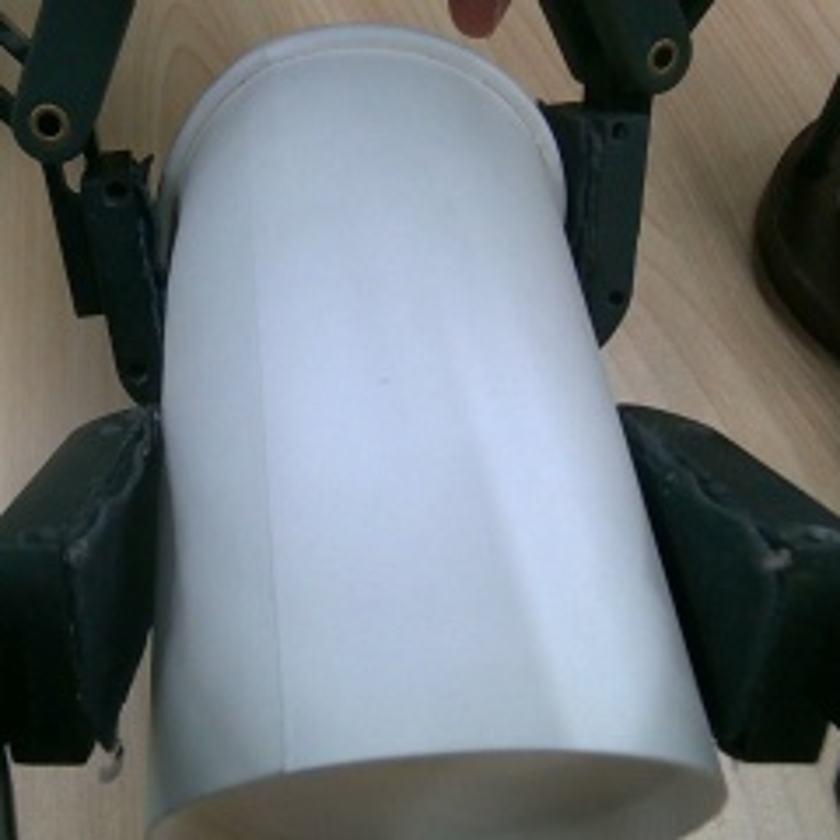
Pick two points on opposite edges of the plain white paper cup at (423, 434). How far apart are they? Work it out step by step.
Actual size ≈ 4.8 cm
Endpoints: (166, 434), (621, 434)
Apparent size = 621 − 166 = 455 px
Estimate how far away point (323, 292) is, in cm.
7.9
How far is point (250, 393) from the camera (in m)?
0.076
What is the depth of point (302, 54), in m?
0.101
